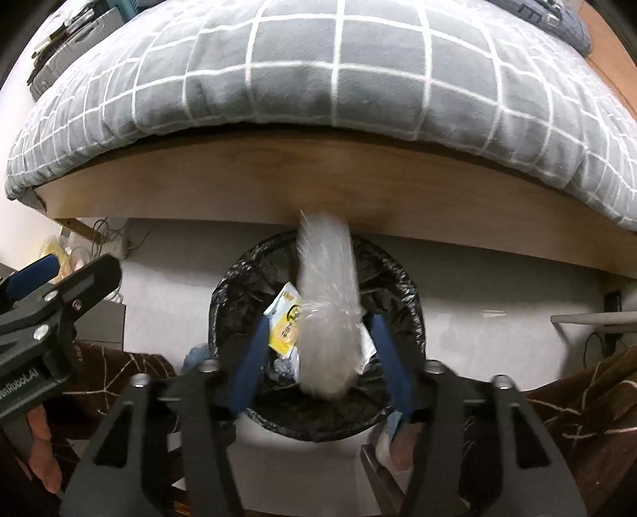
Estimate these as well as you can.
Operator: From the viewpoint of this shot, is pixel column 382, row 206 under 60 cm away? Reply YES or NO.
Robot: YES.
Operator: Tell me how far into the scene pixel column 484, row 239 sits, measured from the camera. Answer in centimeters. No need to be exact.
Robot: 29 cm.
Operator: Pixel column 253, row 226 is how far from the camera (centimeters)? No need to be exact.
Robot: 61 cm.
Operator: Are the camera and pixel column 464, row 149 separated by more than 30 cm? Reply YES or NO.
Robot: NO.
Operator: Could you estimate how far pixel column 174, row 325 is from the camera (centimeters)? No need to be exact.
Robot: 55 cm.
